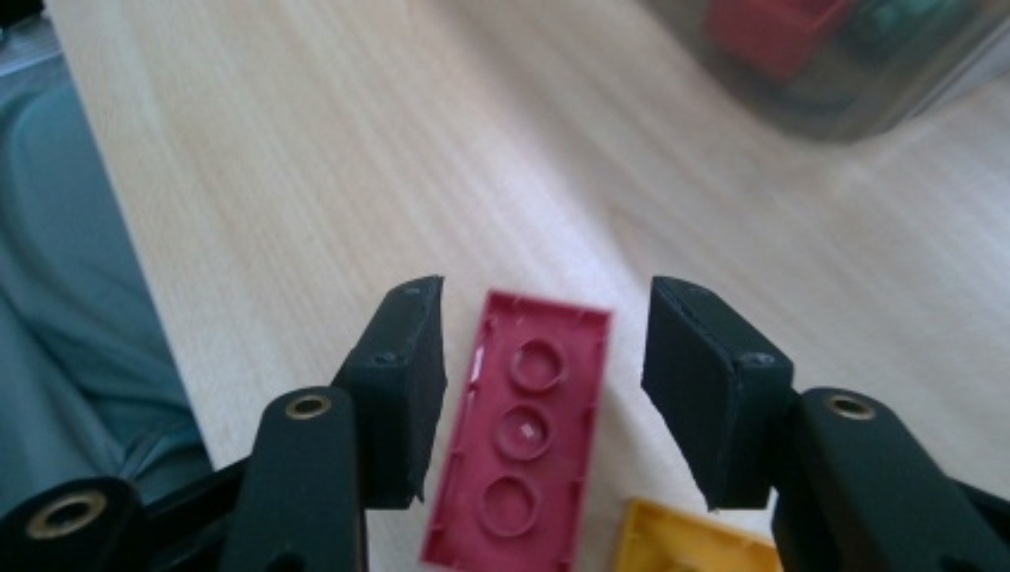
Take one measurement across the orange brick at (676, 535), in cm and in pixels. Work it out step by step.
Actual size ~ 3.1 cm
Edges: (620, 535), (761, 535)
Size in pixels = 761 - 620 = 141 px
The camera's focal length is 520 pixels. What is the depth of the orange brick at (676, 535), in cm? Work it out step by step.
Depth = focal length * actual size / size in pixels = 520 * 3.1 / 141 = 11.4 cm
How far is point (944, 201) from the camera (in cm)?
14.6
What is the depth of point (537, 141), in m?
0.164
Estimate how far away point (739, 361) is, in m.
0.070
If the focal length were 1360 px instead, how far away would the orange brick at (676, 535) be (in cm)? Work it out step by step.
Depth = focal length * actual size / size in pixels = 1360 * 3.1 / 141 = 29.9 cm
